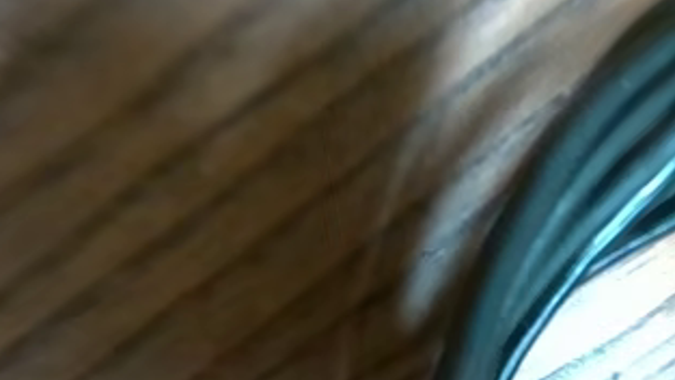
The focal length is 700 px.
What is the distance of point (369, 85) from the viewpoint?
3.53 inches

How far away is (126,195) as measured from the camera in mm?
89

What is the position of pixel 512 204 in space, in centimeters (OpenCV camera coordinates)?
(2.4, 0.2, 9.5)

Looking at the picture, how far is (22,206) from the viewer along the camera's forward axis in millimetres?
89

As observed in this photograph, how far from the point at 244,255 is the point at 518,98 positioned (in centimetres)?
4.1

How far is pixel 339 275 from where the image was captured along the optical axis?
0.095 meters

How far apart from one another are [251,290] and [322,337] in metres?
0.012

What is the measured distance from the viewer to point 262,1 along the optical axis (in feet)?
0.283

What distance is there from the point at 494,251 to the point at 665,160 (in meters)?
0.028

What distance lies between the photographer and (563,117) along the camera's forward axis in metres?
0.093

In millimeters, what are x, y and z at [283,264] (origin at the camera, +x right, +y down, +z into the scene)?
(-7, 10, 94)

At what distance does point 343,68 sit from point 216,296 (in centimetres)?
3.4

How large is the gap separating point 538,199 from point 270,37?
4.1 centimetres

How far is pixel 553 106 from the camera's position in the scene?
0.093m

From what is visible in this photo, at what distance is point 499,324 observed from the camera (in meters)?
0.095

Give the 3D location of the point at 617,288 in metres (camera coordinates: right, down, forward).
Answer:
(0.043, 0.015, 0.101)

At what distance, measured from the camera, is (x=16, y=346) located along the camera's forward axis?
9.3cm
